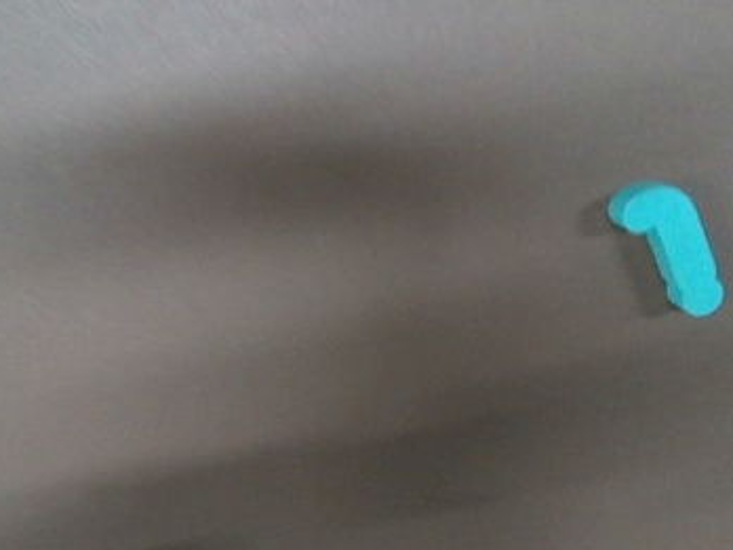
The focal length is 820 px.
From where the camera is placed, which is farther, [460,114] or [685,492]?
[685,492]

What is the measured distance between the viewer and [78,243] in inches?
6.94

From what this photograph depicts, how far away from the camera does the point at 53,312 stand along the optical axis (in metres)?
0.179

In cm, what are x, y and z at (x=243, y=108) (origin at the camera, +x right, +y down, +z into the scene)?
(-2.6, -3.5, 17.4)

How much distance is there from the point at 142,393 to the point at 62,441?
23 millimetres

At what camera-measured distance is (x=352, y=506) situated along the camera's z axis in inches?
7.89

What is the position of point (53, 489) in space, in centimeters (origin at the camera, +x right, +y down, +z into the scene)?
(-7.6, 5.2, 19.0)

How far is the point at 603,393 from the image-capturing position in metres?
0.200

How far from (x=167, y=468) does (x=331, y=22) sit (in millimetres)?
109

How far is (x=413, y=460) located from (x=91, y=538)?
0.269ft

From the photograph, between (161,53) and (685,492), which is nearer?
(161,53)

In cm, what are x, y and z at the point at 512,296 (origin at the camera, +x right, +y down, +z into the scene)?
(3.3, 0.5, 19.1)

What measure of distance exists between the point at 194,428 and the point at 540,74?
11.1cm

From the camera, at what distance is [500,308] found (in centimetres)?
19.2

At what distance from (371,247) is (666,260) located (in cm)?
6.5

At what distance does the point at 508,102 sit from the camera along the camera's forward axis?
0.591ft

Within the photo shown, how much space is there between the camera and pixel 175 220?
0.583 feet

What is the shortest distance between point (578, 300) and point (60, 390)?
12.2 cm

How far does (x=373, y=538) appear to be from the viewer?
203mm

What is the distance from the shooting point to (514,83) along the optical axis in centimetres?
17.9

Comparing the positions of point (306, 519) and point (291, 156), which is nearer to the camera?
point (291, 156)
